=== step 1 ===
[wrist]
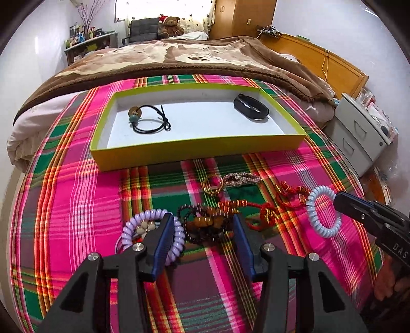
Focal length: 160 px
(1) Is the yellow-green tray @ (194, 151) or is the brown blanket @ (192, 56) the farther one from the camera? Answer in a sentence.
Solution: That would be the brown blanket.
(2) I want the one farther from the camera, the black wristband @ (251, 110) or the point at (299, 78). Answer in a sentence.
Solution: My answer is the point at (299, 78).
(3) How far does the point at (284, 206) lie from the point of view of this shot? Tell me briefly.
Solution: 15.4 cm.
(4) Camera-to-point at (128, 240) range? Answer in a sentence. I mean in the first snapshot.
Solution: The camera is 10.8 cm from the point at (128, 240).
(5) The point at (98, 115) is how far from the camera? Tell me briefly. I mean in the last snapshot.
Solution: Roughly 21.8 cm.
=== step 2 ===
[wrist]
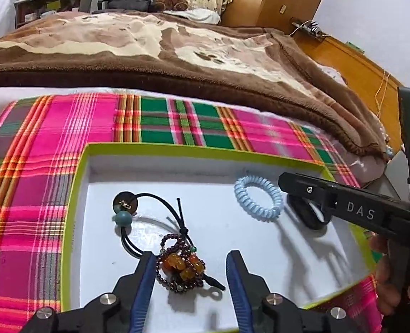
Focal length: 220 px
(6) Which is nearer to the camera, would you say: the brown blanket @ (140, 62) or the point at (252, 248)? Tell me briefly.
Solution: Looks like the point at (252, 248).
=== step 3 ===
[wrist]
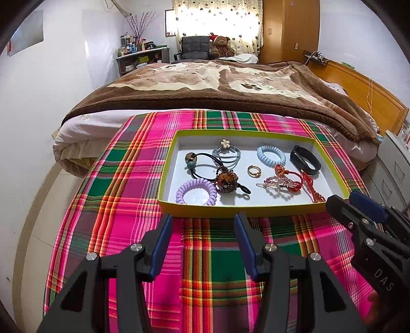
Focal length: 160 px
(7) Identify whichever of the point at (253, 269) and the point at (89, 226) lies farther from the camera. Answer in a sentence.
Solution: The point at (89, 226) is the farther one.
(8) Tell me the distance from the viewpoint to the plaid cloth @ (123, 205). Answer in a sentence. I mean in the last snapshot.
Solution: The depth is 19.8 cm.
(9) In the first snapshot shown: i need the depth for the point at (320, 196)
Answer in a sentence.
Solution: It's roughly 16.8 cm from the lens.
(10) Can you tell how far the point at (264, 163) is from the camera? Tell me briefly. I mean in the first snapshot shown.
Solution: Looks like 18.8 cm.
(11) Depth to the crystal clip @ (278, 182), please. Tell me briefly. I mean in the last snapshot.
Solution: Roughly 21.6 cm from the viewpoint.
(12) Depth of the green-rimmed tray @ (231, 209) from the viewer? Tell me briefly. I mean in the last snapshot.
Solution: Approximately 16.5 cm.
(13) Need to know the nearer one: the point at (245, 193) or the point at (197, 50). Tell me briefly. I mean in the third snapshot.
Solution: Closer: the point at (245, 193)
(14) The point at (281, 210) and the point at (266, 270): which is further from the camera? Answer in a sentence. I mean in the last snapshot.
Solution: The point at (281, 210), it's more distant.
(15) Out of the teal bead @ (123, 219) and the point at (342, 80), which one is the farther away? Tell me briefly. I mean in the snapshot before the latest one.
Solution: the point at (342, 80)
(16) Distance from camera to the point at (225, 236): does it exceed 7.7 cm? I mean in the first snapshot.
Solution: yes
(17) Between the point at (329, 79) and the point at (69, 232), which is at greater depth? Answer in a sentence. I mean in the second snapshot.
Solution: The point at (329, 79) is farther.
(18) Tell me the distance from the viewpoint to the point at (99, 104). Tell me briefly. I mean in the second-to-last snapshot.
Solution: Roughly 25.9 cm.
